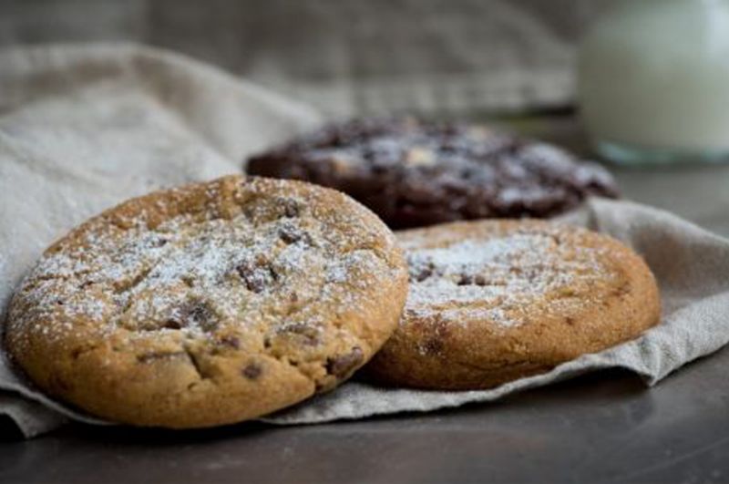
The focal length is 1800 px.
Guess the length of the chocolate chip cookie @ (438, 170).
From one end to the other, the chocolate chip cookie @ (438, 170) is roughly 4.2 inches.
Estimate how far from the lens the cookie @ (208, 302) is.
The cookie @ (208, 302) sits 14.7 inches from the camera.
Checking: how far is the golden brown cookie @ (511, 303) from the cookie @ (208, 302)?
A string stretched from the golden brown cookie @ (511, 303) to the cookie @ (208, 302) would measure 2.6 inches.
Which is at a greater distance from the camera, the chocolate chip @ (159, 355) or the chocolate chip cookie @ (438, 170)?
From the camera's viewpoint, the farther of the chocolate chip @ (159, 355) and the chocolate chip cookie @ (438, 170) is the chocolate chip cookie.
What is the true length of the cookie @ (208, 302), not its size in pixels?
The actual length of the cookie @ (208, 302) is close to 3.3 inches.
